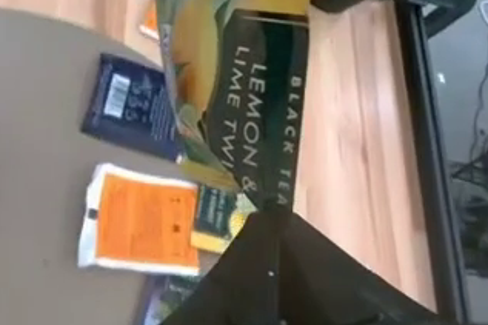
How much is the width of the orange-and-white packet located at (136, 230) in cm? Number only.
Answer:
7.1
